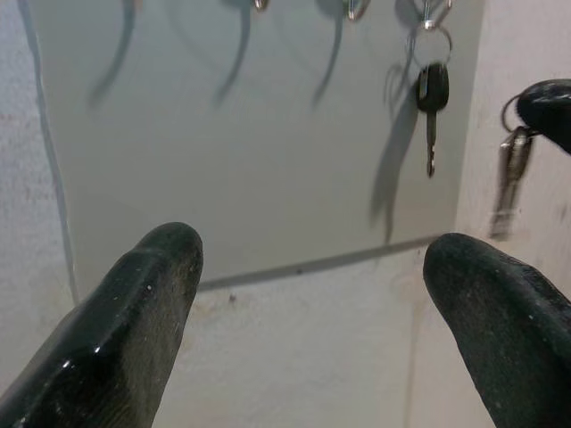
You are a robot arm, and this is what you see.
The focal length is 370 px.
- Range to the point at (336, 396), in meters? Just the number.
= 0.323
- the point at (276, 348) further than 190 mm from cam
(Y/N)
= Y
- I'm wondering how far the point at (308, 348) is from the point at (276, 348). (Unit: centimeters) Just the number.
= 2.9
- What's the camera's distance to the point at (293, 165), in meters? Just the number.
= 0.242
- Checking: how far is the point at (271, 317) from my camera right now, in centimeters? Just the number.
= 27.2
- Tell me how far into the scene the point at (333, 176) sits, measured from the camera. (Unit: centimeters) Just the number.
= 25.6
